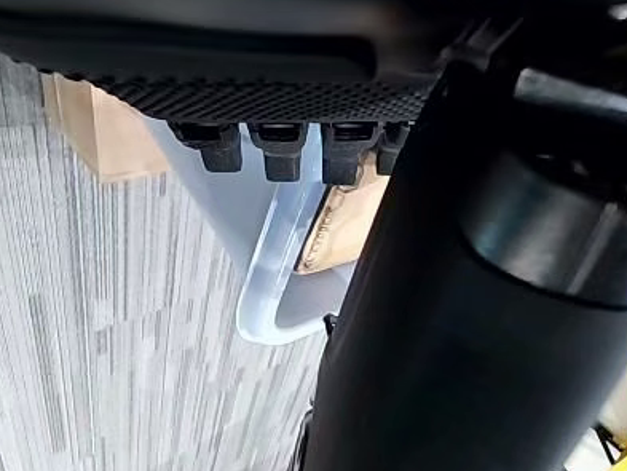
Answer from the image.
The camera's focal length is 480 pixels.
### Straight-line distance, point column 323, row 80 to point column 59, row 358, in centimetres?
About 100.3 cm.

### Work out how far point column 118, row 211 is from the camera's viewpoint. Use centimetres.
I'd say 81.1 cm.

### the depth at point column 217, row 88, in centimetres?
Roughly 7.5 cm from the viewpoint.

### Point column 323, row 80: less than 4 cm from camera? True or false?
False

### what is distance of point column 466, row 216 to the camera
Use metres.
About 0.048 m from the camera.

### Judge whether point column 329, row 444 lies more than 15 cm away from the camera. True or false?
False

